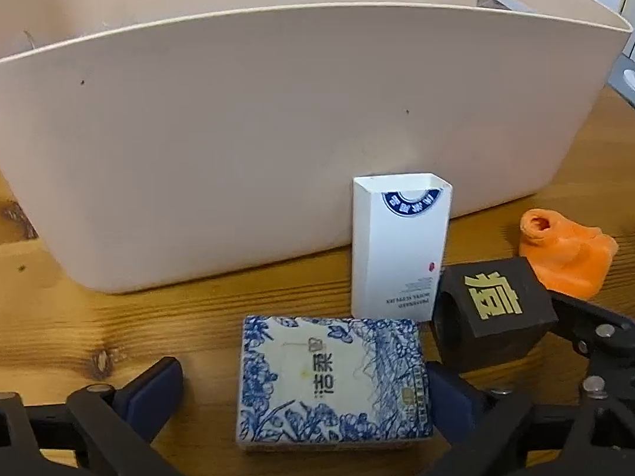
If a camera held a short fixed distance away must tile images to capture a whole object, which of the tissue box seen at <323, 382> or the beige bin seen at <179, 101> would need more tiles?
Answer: The beige bin
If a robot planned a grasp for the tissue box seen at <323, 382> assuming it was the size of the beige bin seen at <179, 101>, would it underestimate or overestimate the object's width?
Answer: Overestimate
